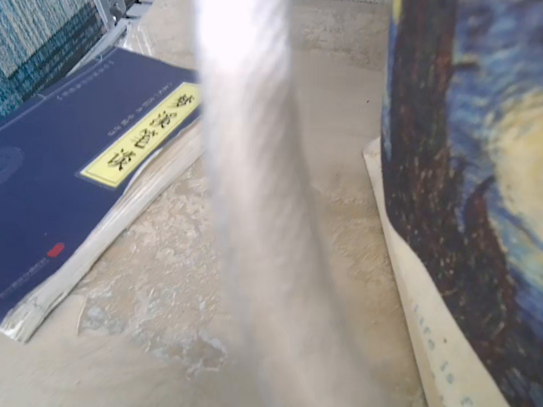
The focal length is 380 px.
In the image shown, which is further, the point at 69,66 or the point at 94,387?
the point at 69,66

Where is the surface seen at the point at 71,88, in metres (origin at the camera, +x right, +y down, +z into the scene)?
(-0.137, -0.076, 0.295)

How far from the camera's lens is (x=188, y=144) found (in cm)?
24.5

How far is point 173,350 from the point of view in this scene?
0.578 ft

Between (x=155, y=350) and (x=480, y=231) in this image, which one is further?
(x=155, y=350)

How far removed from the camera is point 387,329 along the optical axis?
0.551 feet

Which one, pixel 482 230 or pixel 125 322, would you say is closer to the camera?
pixel 482 230

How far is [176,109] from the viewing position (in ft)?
0.869

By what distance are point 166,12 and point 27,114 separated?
0.528ft

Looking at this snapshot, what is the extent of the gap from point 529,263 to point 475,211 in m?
0.016

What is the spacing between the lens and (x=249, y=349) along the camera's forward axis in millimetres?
171

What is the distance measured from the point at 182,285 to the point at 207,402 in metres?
0.056

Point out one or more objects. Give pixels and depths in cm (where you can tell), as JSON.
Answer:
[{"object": "white bag handle", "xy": [251, 122]}, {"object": "navy book", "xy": [12, 192], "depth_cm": 23.4}]

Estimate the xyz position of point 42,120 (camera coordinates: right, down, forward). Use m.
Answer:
(-0.145, -0.050, 0.274)

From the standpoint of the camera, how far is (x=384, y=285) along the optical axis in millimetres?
181

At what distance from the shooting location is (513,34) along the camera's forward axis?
59 millimetres

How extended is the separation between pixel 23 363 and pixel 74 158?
0.112 meters

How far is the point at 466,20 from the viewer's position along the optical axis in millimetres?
68
